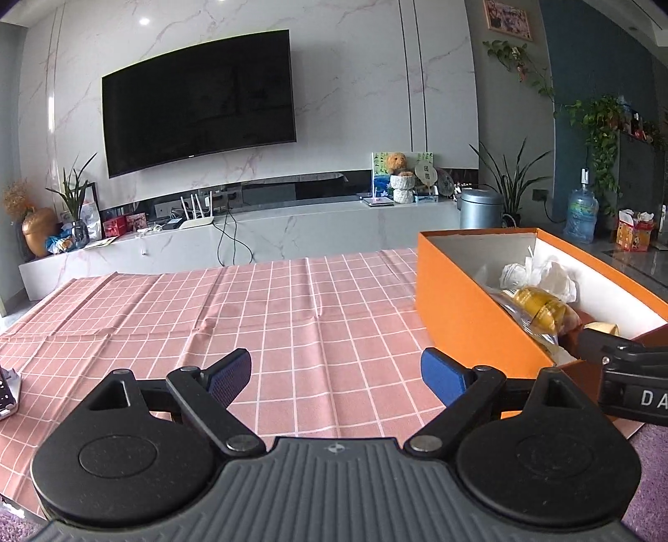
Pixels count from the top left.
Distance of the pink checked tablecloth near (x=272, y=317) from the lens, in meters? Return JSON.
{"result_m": 0.458}

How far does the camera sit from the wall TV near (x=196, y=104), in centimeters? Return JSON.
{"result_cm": 140.5}

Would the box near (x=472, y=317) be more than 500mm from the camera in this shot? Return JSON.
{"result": false}

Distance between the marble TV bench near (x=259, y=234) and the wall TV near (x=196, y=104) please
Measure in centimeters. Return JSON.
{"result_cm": 83.5}

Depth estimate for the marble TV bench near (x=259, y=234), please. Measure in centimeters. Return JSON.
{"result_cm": 159.2}

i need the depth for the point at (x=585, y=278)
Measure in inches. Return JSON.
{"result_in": 12.3}

